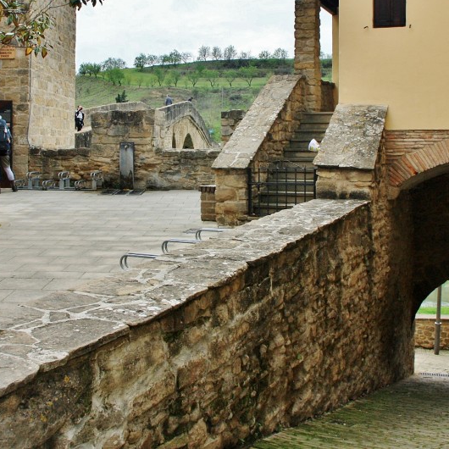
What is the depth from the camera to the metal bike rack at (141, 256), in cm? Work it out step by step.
Edges: (121, 268), (159, 255)
Real span parallel to the image plane: about 37.9 cm
Apparent span = sqrt((159 - 121)^2 + (268 - 255)^2) = 40 px
Focal length: about 660 px
Depth = focal length * real span / apparent span = 660 * 37.9 / 40 = 625.4 cm
